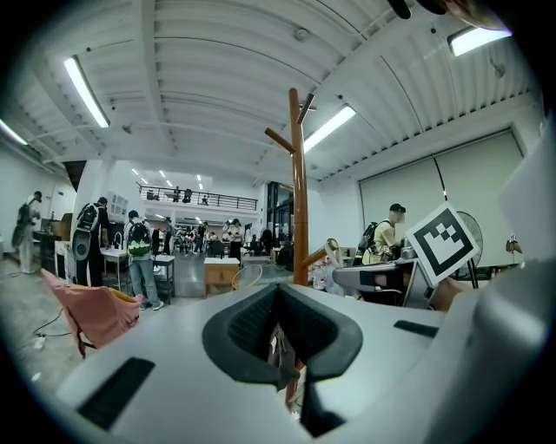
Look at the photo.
Prompt: What's the range from the camera to the spot at pixel (x=193, y=134)? A rough figure will do.
Response: Approximately 7 ft.

Prompt: Which would the camera see as farther away: the spot at pixel (x=327, y=123) or the spot at pixel (x=342, y=111)?
Response: It's the spot at pixel (x=327, y=123).

Prompt: is the spot at pixel (x=337, y=162) nearer to camera compared to the spot at pixel (x=310, y=188)
Write 1 for yes and 0 for no.
Response: 1

Prompt: What is the distance between the camera and the spot at pixel (x=351, y=206)? A rough figure will do.
Response: Close to 11 ft.

